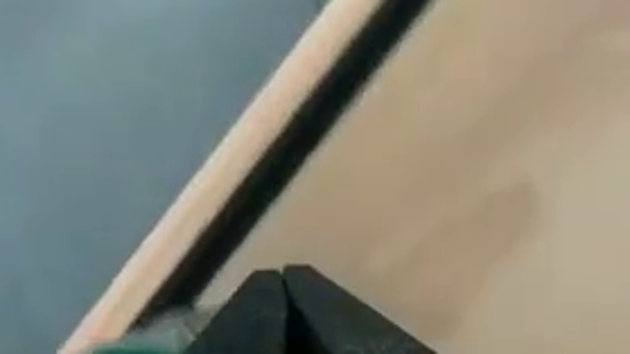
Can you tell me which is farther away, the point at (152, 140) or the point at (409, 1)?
The point at (152, 140).

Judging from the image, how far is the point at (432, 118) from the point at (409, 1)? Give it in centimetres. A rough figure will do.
~5 centimetres.

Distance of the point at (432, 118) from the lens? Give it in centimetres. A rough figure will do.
~25 centimetres.

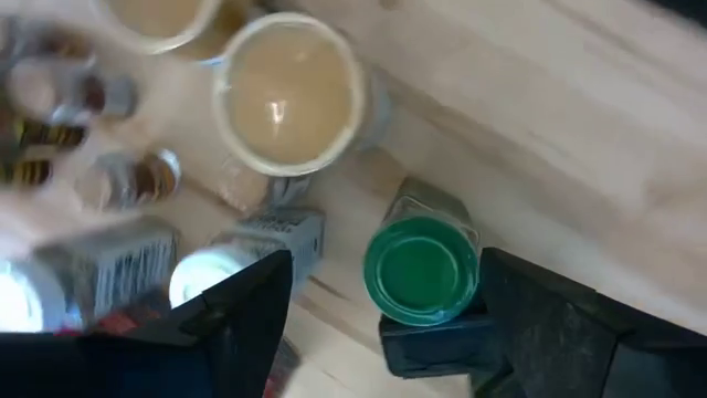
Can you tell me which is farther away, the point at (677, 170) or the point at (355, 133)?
The point at (677, 170).

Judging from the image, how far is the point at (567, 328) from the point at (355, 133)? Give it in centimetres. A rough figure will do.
~9 centimetres.

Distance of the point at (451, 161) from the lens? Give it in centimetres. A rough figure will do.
~23 centimetres.

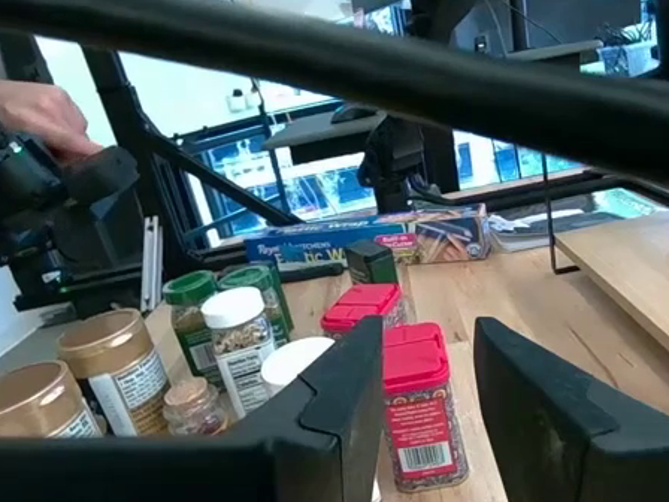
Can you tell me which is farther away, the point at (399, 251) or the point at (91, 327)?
The point at (399, 251).

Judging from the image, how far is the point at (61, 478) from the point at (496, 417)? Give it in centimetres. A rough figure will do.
~7 centimetres.

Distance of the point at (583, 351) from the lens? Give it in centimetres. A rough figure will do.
~37 centimetres.

